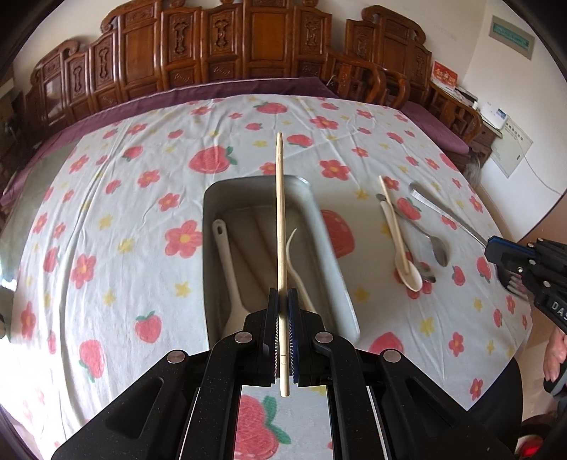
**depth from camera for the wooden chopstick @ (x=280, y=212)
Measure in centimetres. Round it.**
approx. 14 centimetres

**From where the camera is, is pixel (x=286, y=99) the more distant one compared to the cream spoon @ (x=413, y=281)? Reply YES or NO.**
YES

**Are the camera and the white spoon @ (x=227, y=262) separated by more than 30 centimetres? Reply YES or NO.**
NO

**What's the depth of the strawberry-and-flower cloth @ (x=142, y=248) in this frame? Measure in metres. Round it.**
approx. 0.24 metres

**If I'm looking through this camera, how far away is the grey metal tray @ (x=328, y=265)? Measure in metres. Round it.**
approx. 0.22 metres

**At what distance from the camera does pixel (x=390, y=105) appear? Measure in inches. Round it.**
approx. 28 inches

